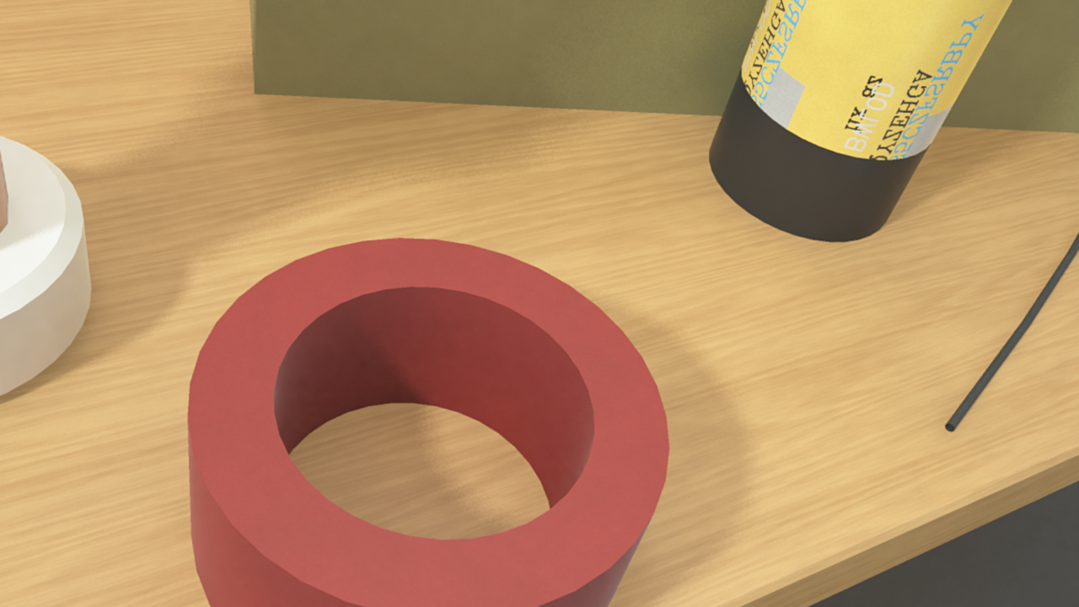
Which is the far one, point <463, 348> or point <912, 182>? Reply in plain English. Point <912, 182> is farther.
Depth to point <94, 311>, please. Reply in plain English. Around 31.8 centimeters.
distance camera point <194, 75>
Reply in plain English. 40.6 centimeters or so.
